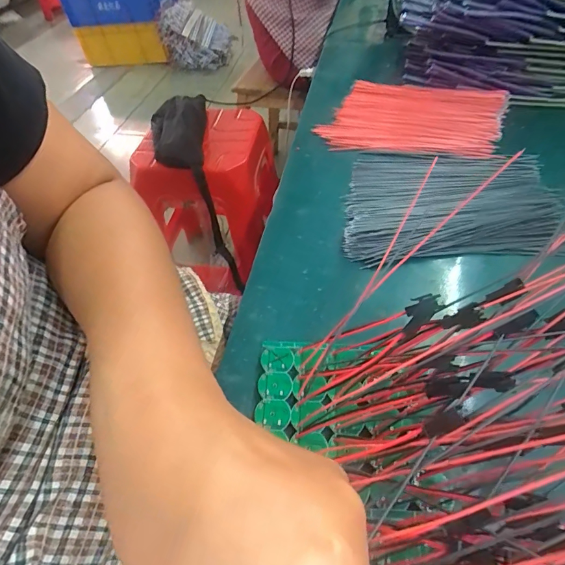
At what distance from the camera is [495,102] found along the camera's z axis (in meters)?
0.446

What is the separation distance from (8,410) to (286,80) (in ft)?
3.697

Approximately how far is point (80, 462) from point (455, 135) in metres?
0.460

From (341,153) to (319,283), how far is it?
188 mm

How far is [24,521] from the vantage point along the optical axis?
0.202m

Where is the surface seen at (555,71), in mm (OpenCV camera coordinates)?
(308, -239, 433)

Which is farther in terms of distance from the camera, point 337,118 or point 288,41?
point 288,41

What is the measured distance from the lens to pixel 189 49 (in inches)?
86.27

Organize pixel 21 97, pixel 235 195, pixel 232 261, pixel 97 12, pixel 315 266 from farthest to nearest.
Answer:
pixel 97 12 → pixel 232 261 → pixel 235 195 → pixel 315 266 → pixel 21 97

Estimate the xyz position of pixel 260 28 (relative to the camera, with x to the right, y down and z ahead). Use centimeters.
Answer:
(-6.1, -69.4, 104.8)

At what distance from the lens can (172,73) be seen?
2.378m

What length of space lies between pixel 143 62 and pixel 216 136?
1.809m

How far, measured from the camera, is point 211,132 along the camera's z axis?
3.091ft

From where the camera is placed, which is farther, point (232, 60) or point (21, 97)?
point (232, 60)

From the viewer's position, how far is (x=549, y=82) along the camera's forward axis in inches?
17.42

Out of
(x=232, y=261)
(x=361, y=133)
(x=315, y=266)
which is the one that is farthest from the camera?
(x=232, y=261)

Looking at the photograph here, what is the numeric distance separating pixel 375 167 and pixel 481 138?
0.416 feet

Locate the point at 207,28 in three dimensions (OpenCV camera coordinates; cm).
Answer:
(-41.6, -141.1, 212.6)

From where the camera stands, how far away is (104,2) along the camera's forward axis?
213.3cm

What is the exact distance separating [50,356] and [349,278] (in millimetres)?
216

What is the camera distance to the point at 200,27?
6.975ft

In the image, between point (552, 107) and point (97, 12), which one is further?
point (97, 12)

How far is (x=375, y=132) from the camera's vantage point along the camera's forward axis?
1.478 ft
